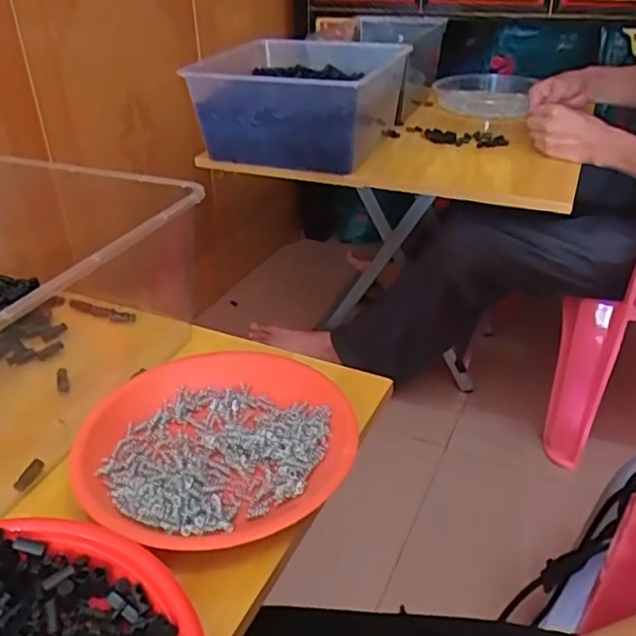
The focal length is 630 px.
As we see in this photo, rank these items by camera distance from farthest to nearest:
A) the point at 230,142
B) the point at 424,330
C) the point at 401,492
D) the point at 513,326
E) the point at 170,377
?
1. the point at 513,326
2. the point at 424,330
3. the point at 401,492
4. the point at 230,142
5. the point at 170,377

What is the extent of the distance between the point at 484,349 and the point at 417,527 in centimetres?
51.4

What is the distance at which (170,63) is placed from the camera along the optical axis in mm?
1201

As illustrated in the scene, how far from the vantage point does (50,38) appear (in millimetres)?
1015

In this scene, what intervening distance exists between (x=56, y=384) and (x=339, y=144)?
558mm

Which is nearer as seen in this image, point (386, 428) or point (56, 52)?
point (56, 52)

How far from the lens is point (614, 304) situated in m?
1.010

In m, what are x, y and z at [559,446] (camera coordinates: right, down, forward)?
(0.434, 0.231, 1.134)

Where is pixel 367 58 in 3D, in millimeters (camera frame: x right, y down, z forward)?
(89, -464, 1129)

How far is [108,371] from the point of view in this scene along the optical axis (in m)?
0.554

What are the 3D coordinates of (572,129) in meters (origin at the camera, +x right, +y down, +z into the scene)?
(0.391, -0.289, 0.967)

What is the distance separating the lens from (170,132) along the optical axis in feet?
4.072

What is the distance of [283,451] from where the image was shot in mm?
451

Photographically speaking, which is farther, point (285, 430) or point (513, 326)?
point (513, 326)

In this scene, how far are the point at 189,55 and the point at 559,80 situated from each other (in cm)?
69.6

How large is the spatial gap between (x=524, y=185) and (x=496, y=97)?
44.7 cm

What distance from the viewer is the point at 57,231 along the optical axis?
1.061 meters

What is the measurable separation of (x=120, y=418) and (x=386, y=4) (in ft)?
4.323

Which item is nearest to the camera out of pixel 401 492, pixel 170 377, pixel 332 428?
pixel 332 428

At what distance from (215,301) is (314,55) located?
26.53 inches

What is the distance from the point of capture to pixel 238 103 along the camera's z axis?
0.939 meters

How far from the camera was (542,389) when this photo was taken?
1.446 metres

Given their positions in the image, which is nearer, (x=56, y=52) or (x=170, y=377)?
(x=170, y=377)
